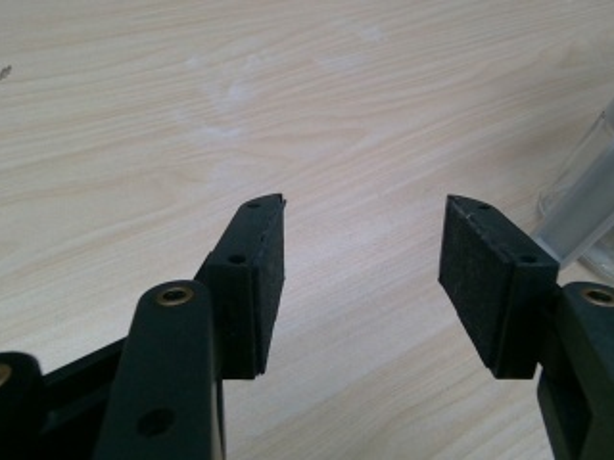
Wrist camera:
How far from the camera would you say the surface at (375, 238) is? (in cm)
Somewhere near 21.9 centimetres.
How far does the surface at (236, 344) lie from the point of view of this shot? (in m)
Looks like 0.083 metres.
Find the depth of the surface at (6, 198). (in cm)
Estimated at 22.4 centimetres.
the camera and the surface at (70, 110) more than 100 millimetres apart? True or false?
true
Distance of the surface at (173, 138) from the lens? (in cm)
It's roughly 25.5 centimetres from the lens.
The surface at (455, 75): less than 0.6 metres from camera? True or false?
true
